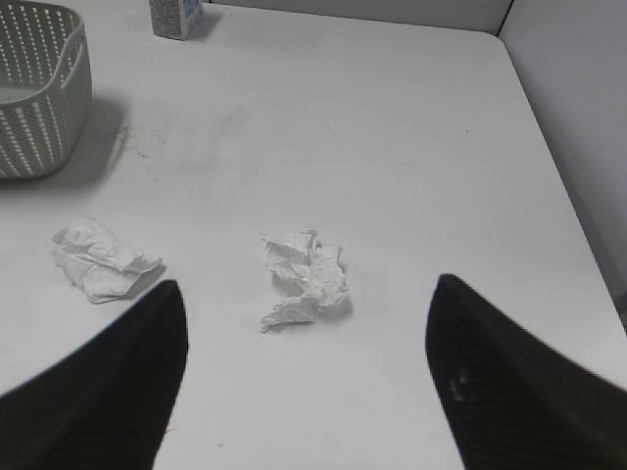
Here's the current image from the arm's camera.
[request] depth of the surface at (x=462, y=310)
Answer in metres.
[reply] 0.100 m
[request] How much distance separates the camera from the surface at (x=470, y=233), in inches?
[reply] 16.8 in
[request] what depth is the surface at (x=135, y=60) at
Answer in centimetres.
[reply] 57.5 cm
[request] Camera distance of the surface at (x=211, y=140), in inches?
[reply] 19.2 in
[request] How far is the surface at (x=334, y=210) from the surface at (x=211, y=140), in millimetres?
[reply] 152 mm
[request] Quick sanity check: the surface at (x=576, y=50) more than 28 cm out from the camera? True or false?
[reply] true
